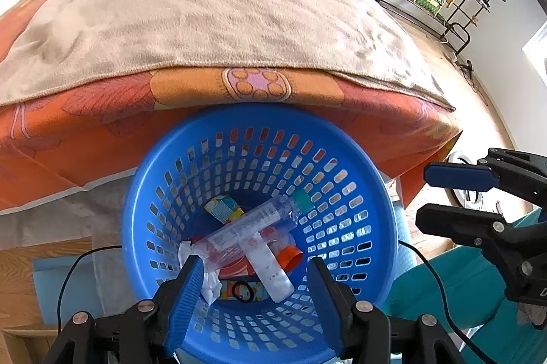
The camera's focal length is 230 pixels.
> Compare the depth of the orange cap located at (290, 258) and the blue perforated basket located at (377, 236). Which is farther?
The orange cap.
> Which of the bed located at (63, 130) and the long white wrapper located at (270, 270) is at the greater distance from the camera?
The long white wrapper.
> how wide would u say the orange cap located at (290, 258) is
40 mm.
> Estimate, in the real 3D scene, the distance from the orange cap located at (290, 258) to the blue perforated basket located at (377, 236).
168 mm.
